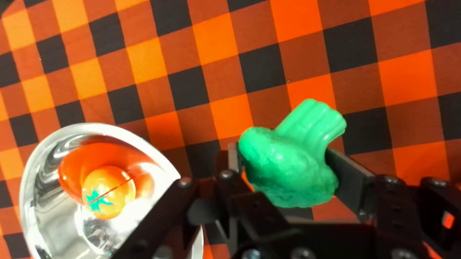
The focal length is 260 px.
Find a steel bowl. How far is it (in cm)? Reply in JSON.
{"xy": [31, 201], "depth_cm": 27.2}
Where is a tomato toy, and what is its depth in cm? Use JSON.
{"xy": [108, 194], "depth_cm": 28.2}
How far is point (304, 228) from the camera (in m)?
0.09
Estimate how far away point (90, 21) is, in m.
0.30
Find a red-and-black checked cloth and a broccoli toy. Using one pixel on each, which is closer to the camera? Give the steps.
Red-and-black checked cloth: at (151, 68), depth: about 28.9 cm
Broccoli toy: at (287, 166), depth: about 13.1 cm
Comparison: 13.1 < 28.9
Answer: broccoli toy
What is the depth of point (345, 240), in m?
0.09
